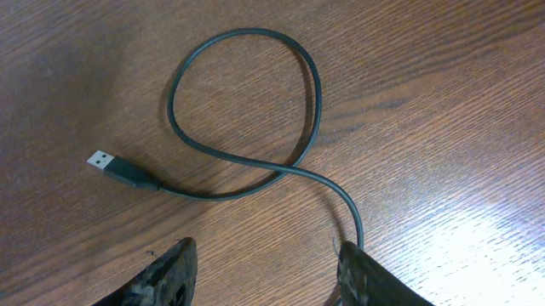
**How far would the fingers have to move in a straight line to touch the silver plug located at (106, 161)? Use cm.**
15.6 cm away.

